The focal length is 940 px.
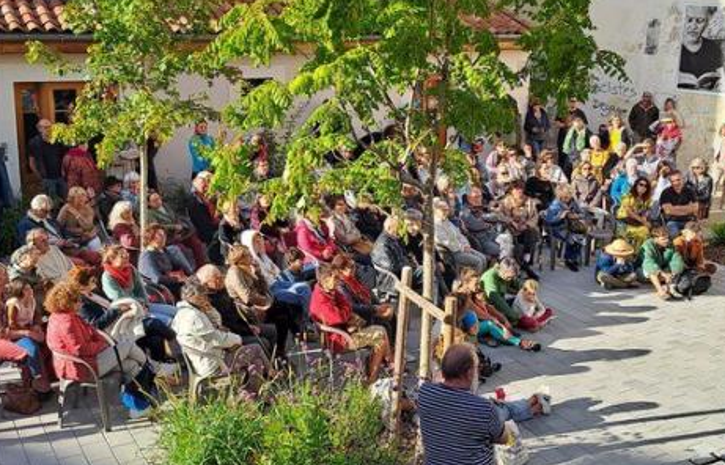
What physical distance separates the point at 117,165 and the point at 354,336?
7686 mm

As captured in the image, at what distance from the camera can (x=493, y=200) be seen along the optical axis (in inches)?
567

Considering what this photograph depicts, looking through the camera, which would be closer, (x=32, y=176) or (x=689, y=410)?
(x=689, y=410)

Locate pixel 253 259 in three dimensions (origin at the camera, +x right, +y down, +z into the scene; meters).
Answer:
(-1.21, 0.31, 10.65)

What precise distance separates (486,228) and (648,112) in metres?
7.84

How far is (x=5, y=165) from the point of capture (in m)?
14.3

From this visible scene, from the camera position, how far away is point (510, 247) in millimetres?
12977

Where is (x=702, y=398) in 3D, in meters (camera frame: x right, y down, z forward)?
(3.48, 1.70, 9.51)

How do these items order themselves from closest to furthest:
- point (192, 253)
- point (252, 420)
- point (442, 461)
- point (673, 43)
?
point (442, 461)
point (252, 420)
point (192, 253)
point (673, 43)

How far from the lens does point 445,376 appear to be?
17.8 ft

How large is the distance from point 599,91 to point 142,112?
14888 millimetres

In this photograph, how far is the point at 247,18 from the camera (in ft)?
22.9

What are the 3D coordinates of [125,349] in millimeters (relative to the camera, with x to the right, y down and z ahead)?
(-2123, 1049, 8603)

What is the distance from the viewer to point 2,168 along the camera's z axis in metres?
12.9

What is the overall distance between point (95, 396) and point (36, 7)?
811 cm

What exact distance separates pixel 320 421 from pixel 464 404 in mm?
2095

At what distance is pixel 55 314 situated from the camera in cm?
820

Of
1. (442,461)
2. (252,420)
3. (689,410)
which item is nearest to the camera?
(442,461)

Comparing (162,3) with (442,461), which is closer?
(442,461)

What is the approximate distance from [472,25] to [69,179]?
761 centimetres

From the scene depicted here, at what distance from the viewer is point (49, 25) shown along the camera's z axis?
47.4 feet

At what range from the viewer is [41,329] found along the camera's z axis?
28.8 ft

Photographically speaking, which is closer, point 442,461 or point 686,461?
point 442,461
